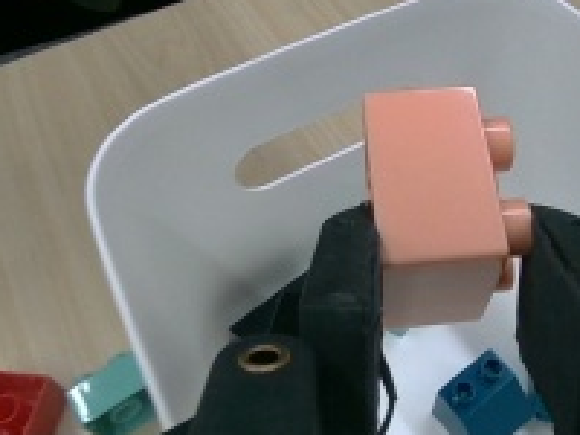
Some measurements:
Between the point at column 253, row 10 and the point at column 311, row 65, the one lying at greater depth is the point at column 253, row 10.
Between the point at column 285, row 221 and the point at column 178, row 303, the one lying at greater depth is the point at column 285, row 221.
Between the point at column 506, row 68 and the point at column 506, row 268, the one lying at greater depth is the point at column 506, row 68.
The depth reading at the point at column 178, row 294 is 238 millimeters.
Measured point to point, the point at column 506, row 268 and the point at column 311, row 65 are 147 millimeters apart.
